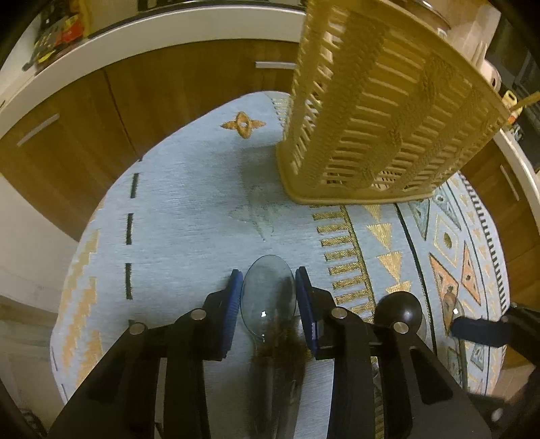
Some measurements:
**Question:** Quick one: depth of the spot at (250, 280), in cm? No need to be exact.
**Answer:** Roughly 12 cm.

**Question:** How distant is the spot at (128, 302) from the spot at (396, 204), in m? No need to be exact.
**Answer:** Estimated: 0.24 m.

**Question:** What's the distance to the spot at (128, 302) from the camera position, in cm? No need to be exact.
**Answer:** About 11 cm.

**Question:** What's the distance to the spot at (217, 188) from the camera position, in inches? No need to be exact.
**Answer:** Depth: 6 in.

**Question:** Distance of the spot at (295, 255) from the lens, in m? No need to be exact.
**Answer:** That's 0.14 m.

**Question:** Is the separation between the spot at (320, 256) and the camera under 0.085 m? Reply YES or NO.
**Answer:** NO

